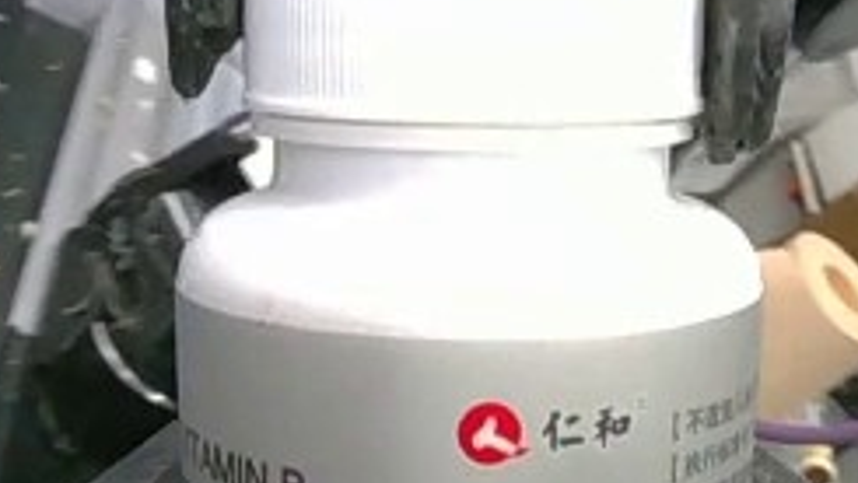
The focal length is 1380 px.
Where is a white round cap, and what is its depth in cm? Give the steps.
Position in the image: (372, 36)
Opposite edges: (246, 40), (698, 40)
Apparent span = 698 - 246 = 452 px
Physical span: about 3.5 cm
Depth = focal length * physical span / apparent span = 1380 * 3.5 / 452 = 10.7 cm
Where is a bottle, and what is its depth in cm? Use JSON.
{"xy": [464, 341], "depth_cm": 9.7}
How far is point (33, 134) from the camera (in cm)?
65.7
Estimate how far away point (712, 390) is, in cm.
10.6
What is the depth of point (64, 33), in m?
0.72
